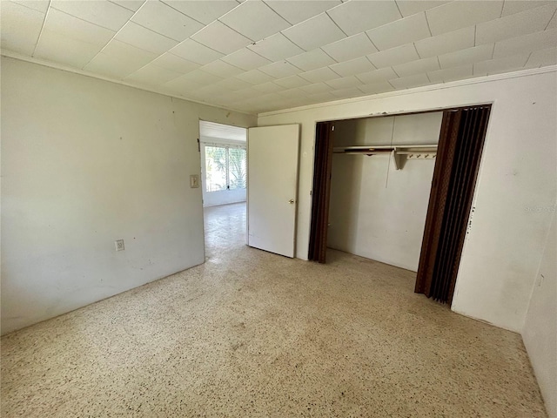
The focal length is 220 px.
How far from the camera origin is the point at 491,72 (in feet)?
5.86

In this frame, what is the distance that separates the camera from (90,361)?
159 centimetres

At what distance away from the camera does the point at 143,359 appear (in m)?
1.61

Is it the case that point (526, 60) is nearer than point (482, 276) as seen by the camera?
Yes

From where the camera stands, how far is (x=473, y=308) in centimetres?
214

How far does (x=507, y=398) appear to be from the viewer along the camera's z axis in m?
1.40

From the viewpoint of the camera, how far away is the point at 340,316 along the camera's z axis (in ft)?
6.95

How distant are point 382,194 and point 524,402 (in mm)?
2349

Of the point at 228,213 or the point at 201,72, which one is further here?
the point at 228,213

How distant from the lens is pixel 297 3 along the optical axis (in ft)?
3.44

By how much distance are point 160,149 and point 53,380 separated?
6.92 ft

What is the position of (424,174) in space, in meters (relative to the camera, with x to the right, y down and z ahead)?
(1.90, -0.45, 2.89)

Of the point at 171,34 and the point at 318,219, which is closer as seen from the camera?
the point at 171,34

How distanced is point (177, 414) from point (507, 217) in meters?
2.85

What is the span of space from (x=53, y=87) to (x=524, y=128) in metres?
3.84

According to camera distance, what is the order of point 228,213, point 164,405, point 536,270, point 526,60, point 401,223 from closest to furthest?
1. point 164,405
2. point 526,60
3. point 536,270
4. point 401,223
5. point 228,213

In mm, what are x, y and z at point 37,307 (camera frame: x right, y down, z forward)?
(-2094, 860, 1926)

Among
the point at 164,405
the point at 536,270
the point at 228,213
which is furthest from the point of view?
the point at 228,213

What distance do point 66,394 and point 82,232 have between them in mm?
1296

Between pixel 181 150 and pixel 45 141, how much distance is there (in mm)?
1164

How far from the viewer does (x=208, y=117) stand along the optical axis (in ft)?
9.67

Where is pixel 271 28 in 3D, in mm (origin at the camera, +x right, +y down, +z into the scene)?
(-42, -1023, 1253)

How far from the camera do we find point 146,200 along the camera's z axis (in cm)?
250
